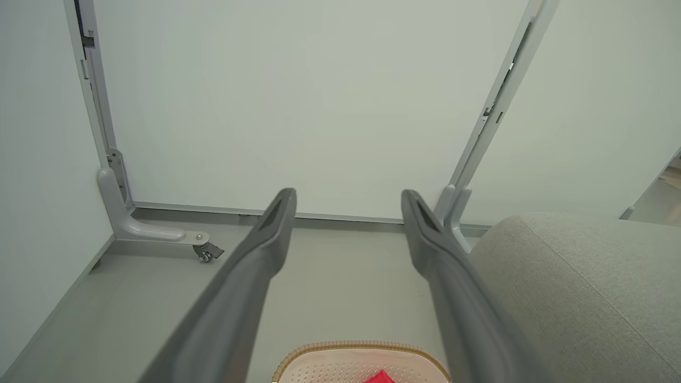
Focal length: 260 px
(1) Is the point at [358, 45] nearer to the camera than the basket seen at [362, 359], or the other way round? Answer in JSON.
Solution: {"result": "basket seen at [362, 359]"}
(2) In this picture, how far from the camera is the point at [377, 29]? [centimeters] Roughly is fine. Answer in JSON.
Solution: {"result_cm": 60}
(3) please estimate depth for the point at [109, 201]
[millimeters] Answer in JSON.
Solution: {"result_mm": 560}
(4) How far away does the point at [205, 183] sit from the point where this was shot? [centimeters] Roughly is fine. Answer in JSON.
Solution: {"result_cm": 72}
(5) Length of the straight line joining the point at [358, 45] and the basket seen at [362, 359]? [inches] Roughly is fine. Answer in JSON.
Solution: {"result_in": 26}
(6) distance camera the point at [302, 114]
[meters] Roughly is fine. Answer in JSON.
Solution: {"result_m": 0.67}
